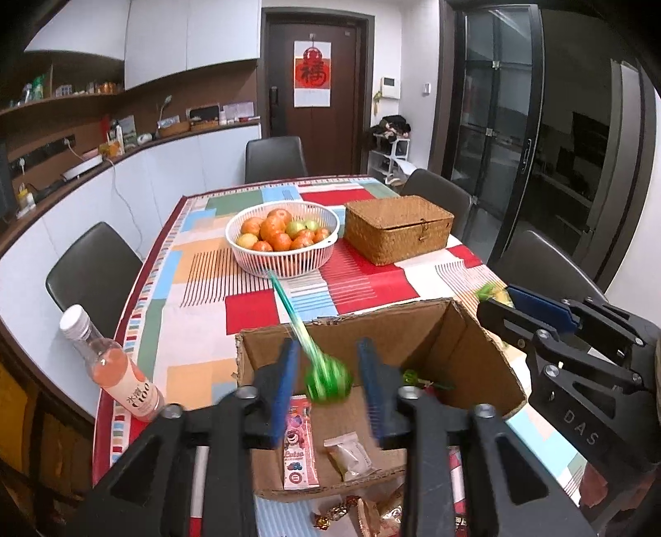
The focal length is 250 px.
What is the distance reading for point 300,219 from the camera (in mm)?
673

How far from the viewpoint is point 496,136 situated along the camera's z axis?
114.7 cm

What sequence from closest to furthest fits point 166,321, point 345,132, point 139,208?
point 166,321
point 139,208
point 345,132

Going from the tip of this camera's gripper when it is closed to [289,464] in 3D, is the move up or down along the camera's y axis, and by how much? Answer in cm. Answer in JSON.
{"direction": "down", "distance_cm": 17.3}

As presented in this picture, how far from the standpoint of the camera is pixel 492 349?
206 millimetres

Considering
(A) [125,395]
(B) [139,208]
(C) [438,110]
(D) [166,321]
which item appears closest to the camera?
(A) [125,395]

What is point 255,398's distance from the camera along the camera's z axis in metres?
0.075

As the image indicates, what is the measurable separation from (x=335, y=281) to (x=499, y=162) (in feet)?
4.828

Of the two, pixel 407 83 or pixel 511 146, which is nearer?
pixel 511 146

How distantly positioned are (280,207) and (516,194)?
1371mm

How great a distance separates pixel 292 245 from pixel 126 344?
386 mm

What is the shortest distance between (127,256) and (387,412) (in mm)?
939

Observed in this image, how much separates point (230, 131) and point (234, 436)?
190.6 centimetres

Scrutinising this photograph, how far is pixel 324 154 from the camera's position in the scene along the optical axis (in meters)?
2.241

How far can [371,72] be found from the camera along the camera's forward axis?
1.651 m

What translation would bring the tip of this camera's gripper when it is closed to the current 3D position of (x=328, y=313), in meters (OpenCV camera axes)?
(0.001, 0.022, 0.313)

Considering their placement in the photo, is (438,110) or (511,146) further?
(438,110)

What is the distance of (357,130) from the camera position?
6.885 feet

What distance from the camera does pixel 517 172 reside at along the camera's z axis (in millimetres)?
1068

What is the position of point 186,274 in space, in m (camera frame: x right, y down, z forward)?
(-0.325, -0.015, 0.522)

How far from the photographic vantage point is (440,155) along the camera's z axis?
1658 mm

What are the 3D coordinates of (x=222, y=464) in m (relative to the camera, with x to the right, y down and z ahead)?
(-0.026, 0.046, 0.047)

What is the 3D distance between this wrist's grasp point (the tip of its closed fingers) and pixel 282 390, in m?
0.050

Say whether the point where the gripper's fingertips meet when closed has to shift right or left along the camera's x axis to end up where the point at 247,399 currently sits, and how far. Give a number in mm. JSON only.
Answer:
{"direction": "left", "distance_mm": 26}

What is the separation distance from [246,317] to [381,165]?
2.094m

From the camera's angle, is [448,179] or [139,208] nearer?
[139,208]

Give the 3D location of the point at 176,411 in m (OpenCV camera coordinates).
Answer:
(-0.049, 0.042, 0.064)
